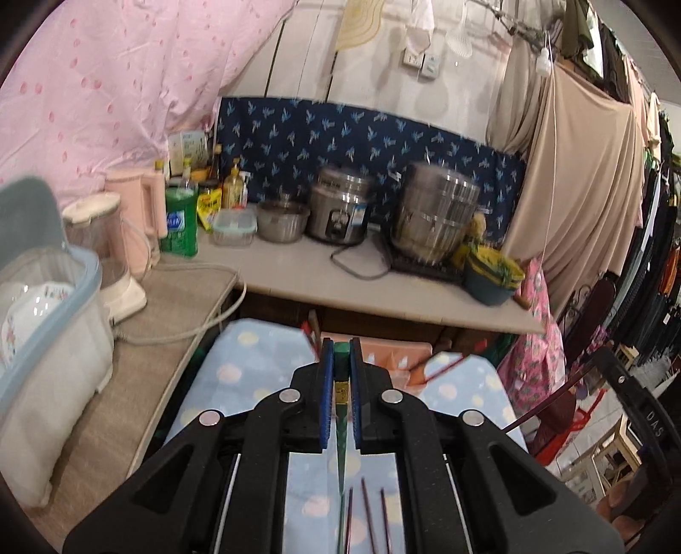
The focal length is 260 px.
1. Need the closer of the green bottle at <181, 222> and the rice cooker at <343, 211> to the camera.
The green bottle
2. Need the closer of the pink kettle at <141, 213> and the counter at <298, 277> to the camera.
The pink kettle
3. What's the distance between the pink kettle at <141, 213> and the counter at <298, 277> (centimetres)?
45.0 cm
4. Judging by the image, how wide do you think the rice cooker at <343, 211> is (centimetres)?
21.6 cm
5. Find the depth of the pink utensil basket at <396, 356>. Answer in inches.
16.3 in
